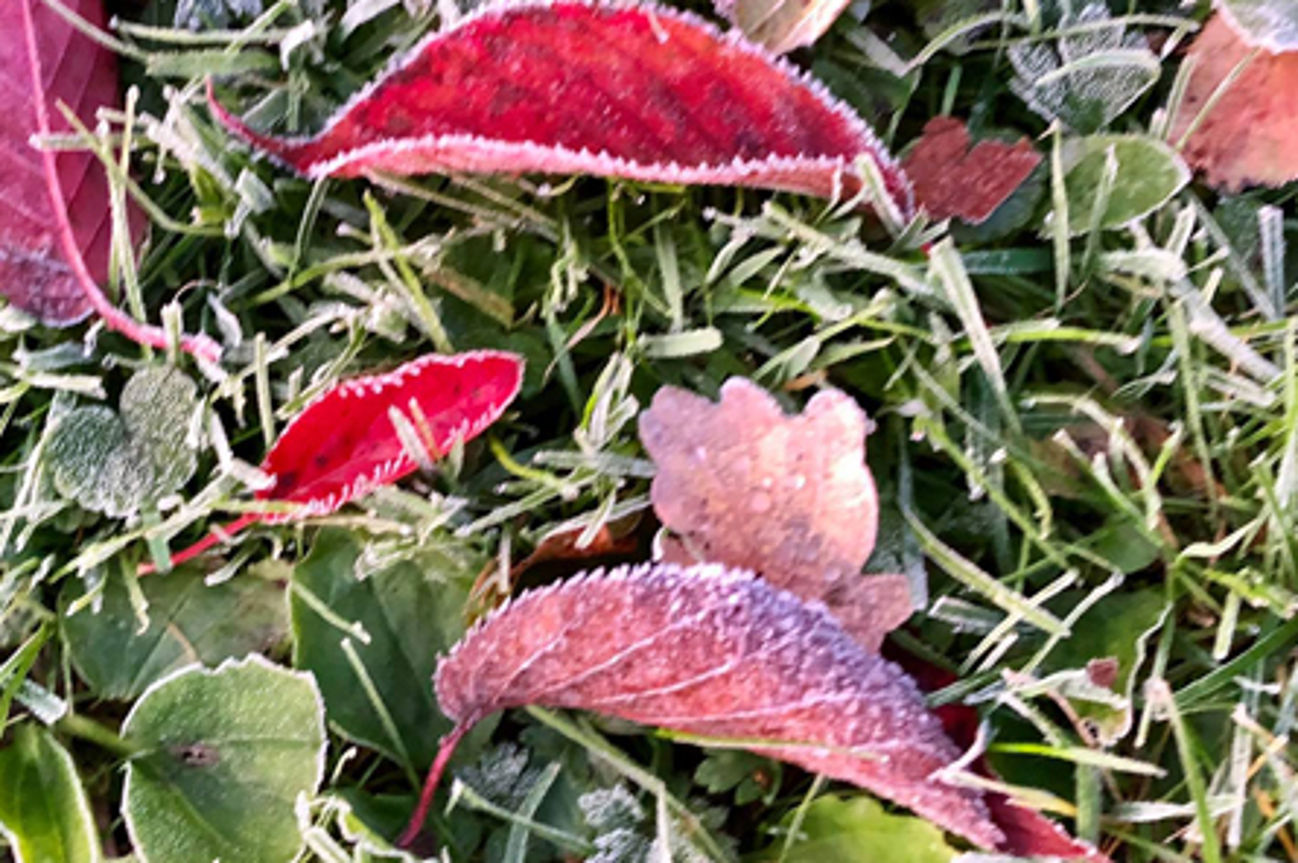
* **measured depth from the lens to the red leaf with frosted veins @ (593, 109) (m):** 0.259
